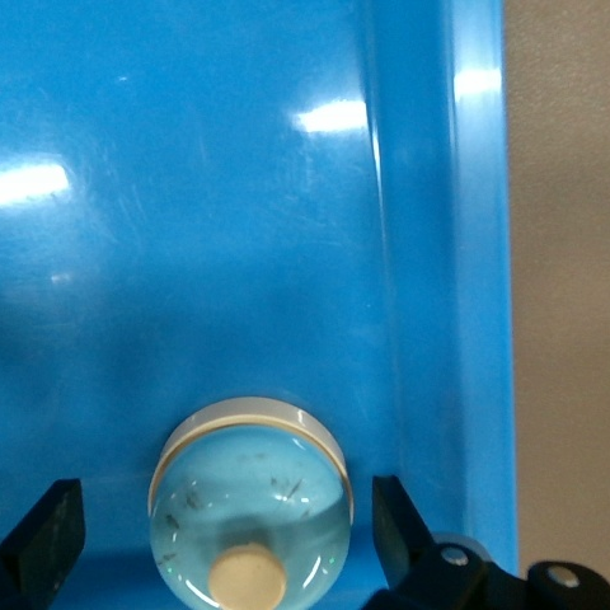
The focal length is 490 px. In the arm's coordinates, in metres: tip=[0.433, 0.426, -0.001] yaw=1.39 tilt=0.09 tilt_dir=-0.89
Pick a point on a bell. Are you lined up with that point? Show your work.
Bell: pixel (249, 502)
Where the gripper would land: (227, 485)
Error right in the picture ≈ 0.010 m
Error up in the picture ≈ 0.014 m, after correcting for the viewing angle (in raw pixels, the point is below the landing spot)
Picture right, in the arm's axes = (cos(yaw), sin(yaw)) = (cos(1.39), sin(1.39)) = (0.180, 0.984)
Picture up, in the arm's axes = (-sin(yaw), cos(yaw)) = (-0.984, 0.180)
Move = error right * picture right + error up * picture up = 0.010 * (0.180, 0.984) + 0.014 * (-0.984, 0.180) = (-0.012, 0.012) m
Goal = tip + move = (0.433, 0.426) + (-0.012, 0.012) = (0.421, 0.438) m
Distance to move = sqrt((-0.012)^2 + 0.012^2) = 0.017 m
Lined up (within 0.02 m)? 0.017 < 0.02, so yes
